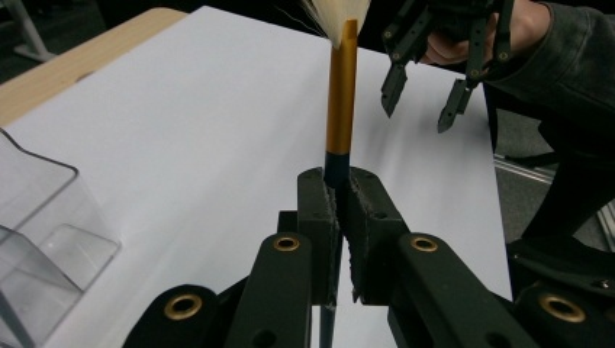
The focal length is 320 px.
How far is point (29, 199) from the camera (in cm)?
21.7
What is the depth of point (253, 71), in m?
0.437
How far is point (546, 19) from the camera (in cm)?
29.0
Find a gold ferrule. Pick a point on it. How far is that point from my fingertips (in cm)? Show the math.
Where the fingertips would meet: pixel (334, 195), depth ≈ 11.4 cm
Gold ferrule: pixel (343, 74), depth ≈ 8.7 cm
Ahead = object depth - fingertip depth = 8.7 - 11.4 = -2.7 cm
Right of the fingertips ≈ 0.0 cm
Down from the fingertips ≈ -3.5 cm
Total distance = √(ahead² + right² + down²) = √((-2.7)² + 0.0² + (-3.5)²) = 4.4 cm
